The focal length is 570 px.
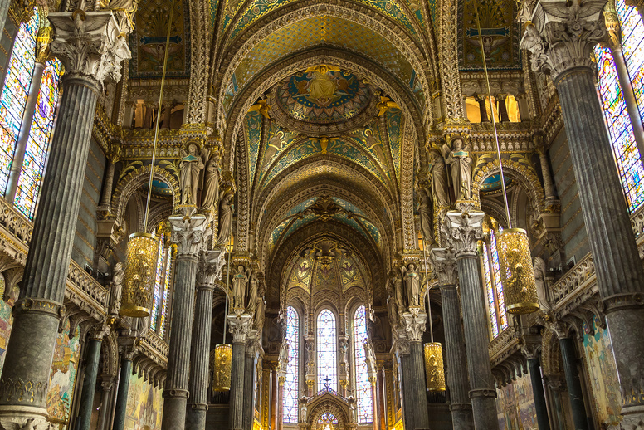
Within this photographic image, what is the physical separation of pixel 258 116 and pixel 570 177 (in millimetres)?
13517

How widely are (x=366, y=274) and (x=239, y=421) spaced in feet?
48.2

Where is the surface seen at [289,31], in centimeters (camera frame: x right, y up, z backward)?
(-108, 605, -1870)

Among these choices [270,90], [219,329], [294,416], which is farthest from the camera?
[294,416]

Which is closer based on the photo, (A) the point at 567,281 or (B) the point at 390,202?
(A) the point at 567,281

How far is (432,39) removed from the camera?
16187 mm

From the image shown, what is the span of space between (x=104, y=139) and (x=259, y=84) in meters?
5.78

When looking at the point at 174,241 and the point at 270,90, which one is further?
the point at 270,90

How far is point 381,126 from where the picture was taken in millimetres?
24210

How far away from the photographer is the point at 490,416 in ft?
40.9

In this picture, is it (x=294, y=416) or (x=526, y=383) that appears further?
(x=294, y=416)

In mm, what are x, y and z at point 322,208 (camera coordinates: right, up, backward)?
(22, 348, -31609)

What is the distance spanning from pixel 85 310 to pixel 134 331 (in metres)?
2.97

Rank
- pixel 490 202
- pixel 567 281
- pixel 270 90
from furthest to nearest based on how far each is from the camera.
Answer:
pixel 270 90 > pixel 490 202 > pixel 567 281

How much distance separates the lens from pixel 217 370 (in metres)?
20.0

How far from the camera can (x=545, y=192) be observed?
15152 millimetres

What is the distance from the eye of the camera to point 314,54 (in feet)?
64.9

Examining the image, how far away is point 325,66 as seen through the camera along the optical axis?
2160cm

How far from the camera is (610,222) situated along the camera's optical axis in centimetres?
705

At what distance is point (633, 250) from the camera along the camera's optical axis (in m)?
6.83

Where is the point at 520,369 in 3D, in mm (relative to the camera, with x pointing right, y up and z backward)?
(6441, -5015, -18413)

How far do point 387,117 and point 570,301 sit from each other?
1236cm

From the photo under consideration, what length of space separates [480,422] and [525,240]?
4.52 metres
